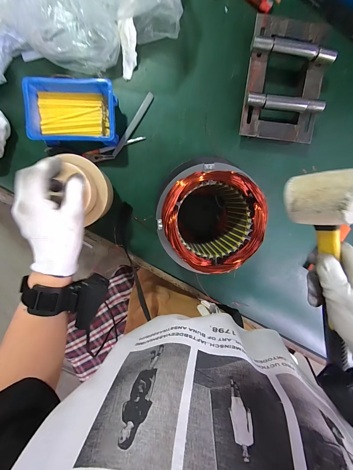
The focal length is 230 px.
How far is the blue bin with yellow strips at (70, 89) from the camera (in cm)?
40.9
